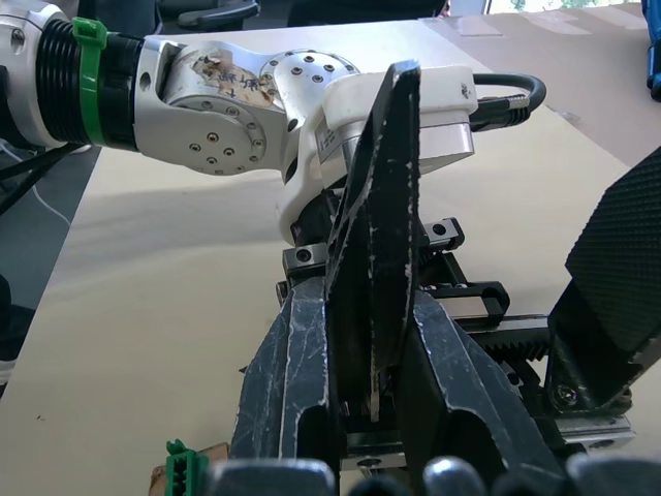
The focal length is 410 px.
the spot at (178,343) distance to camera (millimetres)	186
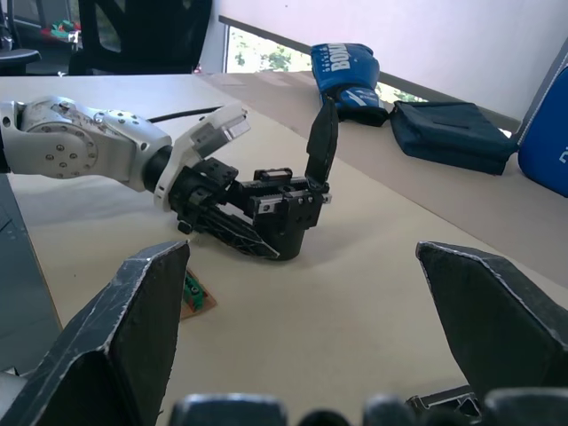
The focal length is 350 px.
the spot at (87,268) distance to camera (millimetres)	260
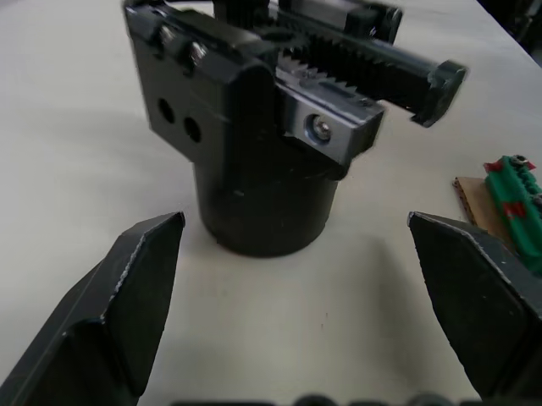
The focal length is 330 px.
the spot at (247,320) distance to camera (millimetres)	95
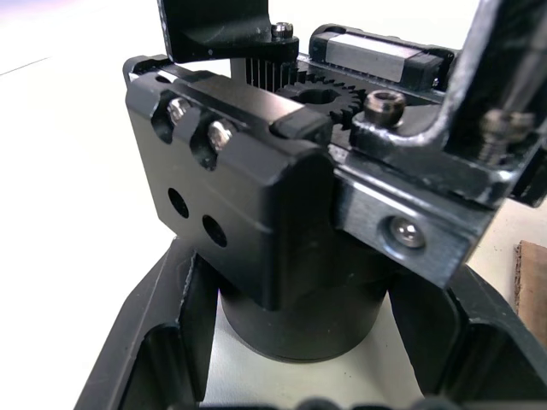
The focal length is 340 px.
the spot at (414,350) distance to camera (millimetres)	74
